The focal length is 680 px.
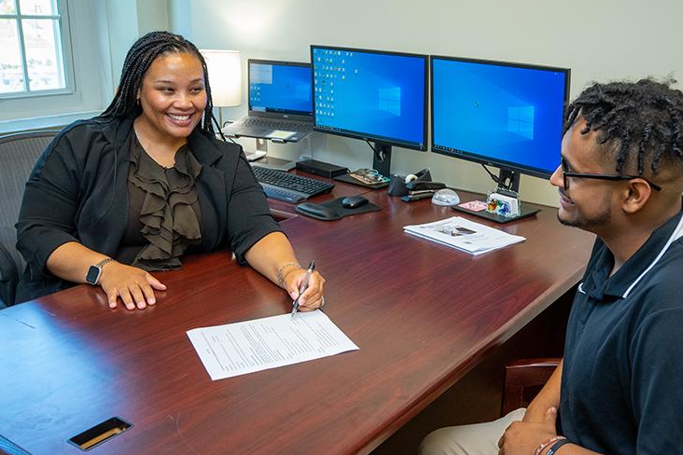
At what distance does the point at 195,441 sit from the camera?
1.06 metres

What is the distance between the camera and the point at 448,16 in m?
2.51

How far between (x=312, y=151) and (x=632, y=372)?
2.23m

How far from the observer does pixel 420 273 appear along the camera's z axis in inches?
68.8

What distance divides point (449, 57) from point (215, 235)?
1.02m

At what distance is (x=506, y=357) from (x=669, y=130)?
121 centimetres

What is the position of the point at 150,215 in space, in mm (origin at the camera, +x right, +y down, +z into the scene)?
(-500, -31, 1786)

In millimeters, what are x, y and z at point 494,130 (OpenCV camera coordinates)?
(502, -318, 2230)

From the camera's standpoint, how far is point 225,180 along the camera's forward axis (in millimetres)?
1895

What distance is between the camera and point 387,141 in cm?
258

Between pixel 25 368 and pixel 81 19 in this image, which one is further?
pixel 81 19

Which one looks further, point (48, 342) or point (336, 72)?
point (336, 72)

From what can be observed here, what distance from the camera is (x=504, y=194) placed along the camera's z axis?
88.8 inches

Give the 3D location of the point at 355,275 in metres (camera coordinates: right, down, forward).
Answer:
(0.03, 0.12, 1.73)

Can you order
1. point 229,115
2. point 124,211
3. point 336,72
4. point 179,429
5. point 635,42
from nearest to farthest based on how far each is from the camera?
1. point 179,429
2. point 124,211
3. point 635,42
4. point 336,72
5. point 229,115

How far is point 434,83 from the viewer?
2375 millimetres

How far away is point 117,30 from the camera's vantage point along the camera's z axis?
141 inches

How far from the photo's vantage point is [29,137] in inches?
81.5

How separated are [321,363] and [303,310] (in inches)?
9.2

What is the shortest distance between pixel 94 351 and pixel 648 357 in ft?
3.21

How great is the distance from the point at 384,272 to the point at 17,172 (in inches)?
44.3

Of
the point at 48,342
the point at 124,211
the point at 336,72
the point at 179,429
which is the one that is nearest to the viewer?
the point at 179,429

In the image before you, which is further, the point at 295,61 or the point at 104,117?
the point at 295,61
